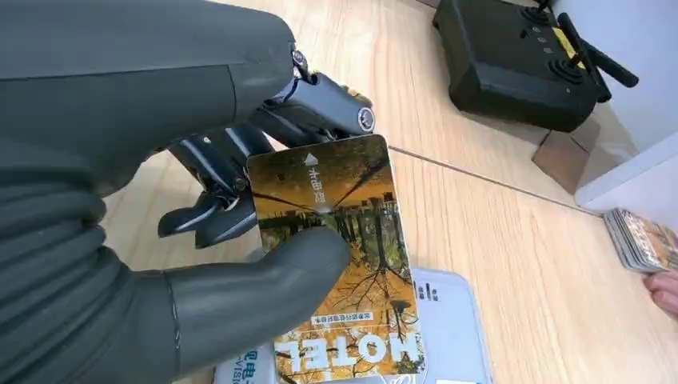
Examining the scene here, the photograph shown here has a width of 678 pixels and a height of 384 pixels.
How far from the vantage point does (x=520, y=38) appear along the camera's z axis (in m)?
0.350

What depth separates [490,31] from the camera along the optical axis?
13.64 inches

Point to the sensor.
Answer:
(447, 319)

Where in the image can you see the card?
(369,276)

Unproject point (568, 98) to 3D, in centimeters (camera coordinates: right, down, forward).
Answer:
(20.1, -9.0, 31.1)

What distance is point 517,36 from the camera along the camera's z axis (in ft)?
1.156

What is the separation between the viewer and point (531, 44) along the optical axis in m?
0.346

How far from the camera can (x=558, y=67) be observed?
1.052ft

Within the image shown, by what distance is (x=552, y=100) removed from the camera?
12.13 inches

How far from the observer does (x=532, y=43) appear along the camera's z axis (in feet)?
1.143

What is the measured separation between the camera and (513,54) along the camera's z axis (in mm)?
327
